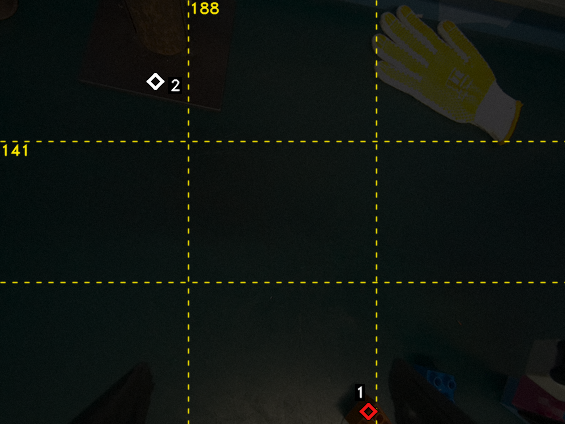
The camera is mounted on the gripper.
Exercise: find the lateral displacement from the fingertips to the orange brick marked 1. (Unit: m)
0.090m right

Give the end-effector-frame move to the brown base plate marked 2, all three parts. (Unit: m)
0.126m left, then 0.101m up, then 0.236m forward

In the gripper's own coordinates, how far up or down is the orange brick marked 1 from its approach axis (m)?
0.156m down

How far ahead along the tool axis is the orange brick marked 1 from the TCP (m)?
0.060m

